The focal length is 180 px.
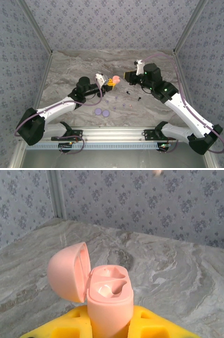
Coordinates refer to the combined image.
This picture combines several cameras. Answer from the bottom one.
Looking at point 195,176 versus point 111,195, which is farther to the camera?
point 111,195

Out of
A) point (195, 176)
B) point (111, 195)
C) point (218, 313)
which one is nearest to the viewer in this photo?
point (218, 313)

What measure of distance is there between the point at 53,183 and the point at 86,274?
2.544 feet

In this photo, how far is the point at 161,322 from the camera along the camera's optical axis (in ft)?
0.240

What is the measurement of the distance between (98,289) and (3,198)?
646 millimetres

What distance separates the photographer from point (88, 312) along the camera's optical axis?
77 millimetres

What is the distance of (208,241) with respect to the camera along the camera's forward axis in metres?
0.666

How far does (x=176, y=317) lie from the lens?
1.234 feet

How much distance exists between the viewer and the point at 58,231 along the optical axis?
0.689 m

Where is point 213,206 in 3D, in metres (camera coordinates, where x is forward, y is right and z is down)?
(0.601, 0.330, -0.154)

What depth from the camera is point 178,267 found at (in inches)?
20.13

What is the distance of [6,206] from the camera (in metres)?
0.601

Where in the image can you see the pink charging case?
(110, 302)

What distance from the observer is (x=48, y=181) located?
755 millimetres

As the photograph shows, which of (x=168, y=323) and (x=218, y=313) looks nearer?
(x=168, y=323)

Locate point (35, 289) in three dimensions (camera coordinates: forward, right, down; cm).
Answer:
(43.9, -18.3, 8.6)

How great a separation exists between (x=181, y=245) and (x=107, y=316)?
58.0 cm
